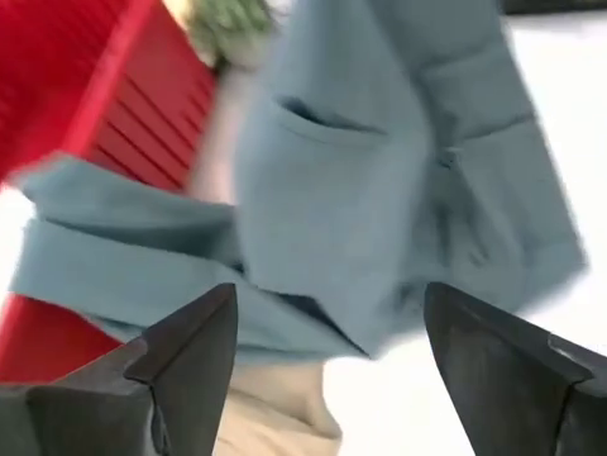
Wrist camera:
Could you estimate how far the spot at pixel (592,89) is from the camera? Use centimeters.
52.4 centimeters.

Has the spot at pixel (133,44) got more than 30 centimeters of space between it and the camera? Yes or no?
Yes.

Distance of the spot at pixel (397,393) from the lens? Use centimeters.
44.1 centimeters.

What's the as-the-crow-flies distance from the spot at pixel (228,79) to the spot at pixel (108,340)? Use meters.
0.457 meters.

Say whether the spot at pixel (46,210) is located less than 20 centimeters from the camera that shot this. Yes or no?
No.

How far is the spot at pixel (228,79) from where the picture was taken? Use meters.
0.696 meters.

